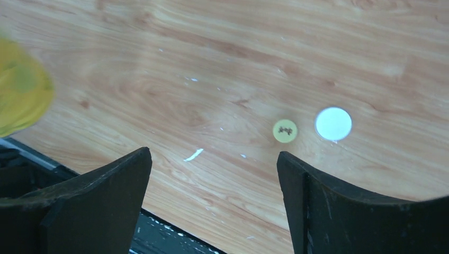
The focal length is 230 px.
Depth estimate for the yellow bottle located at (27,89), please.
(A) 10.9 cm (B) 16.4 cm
B
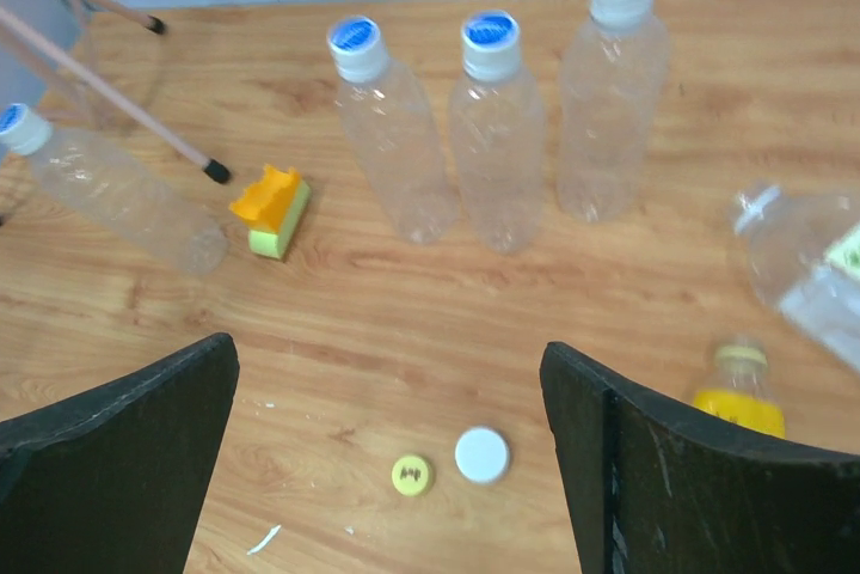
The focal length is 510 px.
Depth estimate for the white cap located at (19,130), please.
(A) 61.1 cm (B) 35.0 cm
B
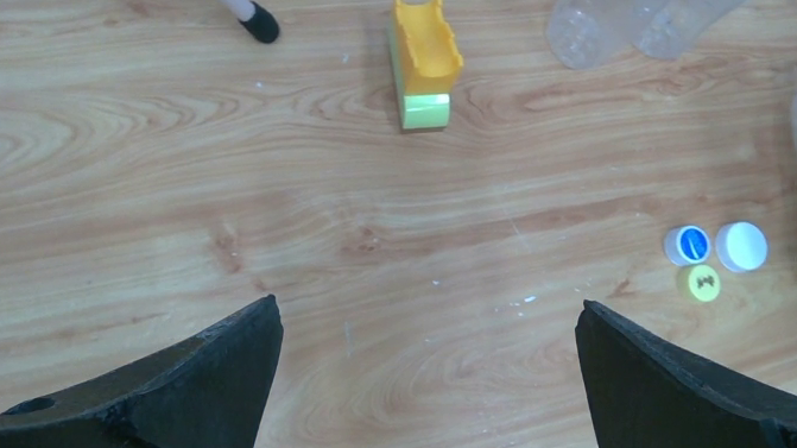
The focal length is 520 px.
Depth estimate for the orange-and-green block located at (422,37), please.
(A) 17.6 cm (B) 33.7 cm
B
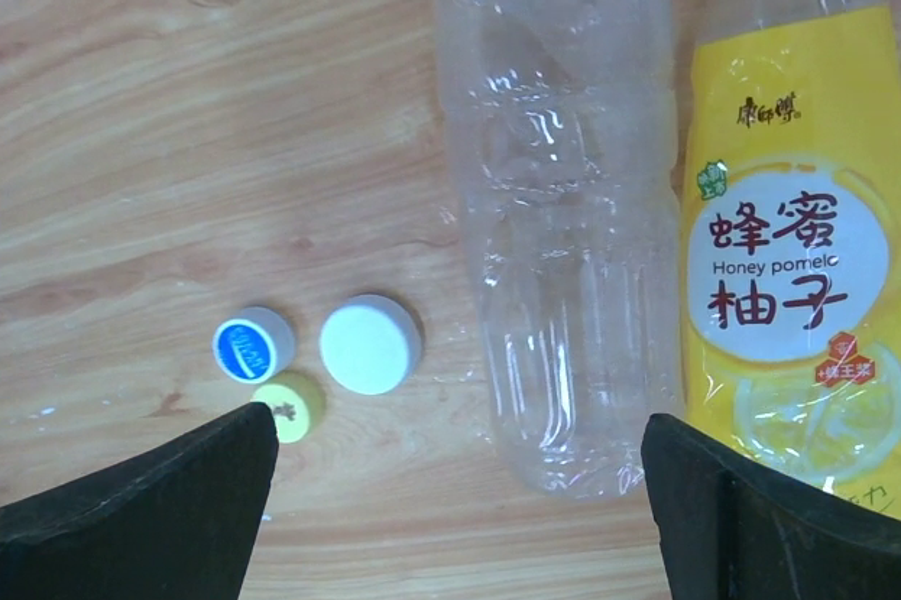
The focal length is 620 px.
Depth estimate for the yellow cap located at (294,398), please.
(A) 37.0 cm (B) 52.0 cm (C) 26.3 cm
C
